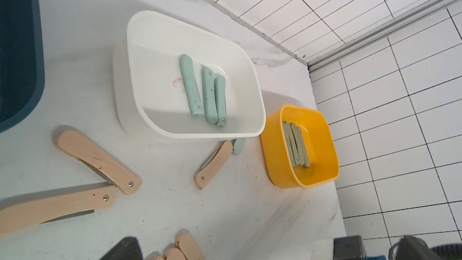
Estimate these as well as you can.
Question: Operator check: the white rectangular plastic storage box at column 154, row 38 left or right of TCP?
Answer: Left.

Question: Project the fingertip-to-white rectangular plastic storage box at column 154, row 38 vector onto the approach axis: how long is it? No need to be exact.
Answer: Around 32 centimeters.

